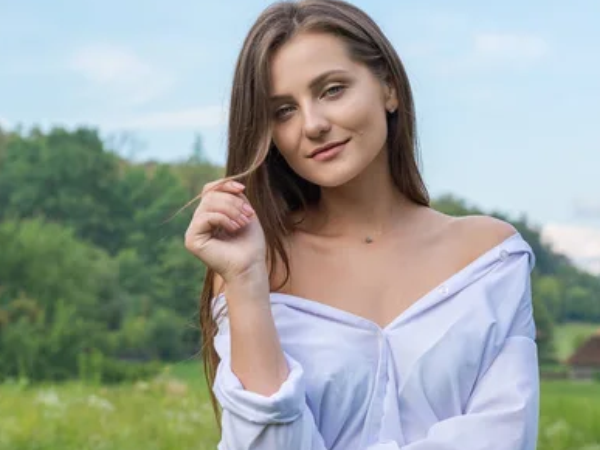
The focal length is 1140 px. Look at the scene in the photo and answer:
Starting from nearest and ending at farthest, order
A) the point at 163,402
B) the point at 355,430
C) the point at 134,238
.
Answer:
the point at 355,430, the point at 163,402, the point at 134,238

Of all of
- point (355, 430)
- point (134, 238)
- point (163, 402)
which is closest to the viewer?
point (355, 430)

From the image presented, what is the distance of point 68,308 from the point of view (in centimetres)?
3576

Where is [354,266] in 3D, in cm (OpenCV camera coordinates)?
(12, 9, 257)

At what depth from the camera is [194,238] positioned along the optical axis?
231 cm

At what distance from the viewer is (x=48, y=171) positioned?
43200 mm

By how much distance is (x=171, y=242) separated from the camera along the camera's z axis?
3947 cm

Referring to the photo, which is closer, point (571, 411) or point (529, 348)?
point (529, 348)

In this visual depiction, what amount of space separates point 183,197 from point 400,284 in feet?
132

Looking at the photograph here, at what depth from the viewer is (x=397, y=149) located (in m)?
2.63

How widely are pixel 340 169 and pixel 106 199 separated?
4185cm

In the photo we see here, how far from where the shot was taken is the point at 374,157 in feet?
8.33

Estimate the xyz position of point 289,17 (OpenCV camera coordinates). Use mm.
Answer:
(-24, -456, 2517)

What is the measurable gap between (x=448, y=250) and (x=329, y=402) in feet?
1.59

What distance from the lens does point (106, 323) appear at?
39.5m

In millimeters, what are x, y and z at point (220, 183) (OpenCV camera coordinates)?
(-162, -84, 2341)

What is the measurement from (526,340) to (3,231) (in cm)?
3790

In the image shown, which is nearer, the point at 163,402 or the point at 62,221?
the point at 163,402

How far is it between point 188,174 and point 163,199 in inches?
148

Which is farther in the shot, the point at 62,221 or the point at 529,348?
the point at 62,221

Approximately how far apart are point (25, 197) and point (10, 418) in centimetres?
3773

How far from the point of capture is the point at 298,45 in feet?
8.05

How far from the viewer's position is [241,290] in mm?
2274
